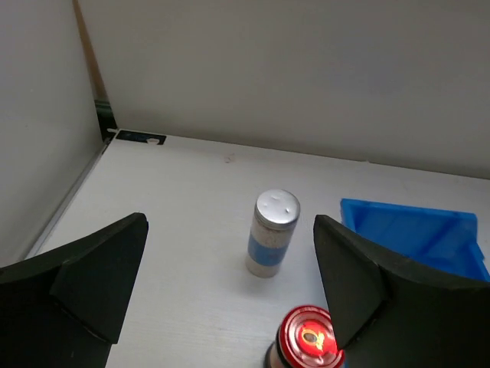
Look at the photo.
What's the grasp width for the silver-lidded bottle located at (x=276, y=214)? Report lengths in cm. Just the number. 5
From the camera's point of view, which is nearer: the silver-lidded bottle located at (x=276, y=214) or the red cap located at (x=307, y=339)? red cap
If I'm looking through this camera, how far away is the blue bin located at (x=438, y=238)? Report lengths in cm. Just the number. 48
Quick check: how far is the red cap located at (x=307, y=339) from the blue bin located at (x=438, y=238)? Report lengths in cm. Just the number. 33
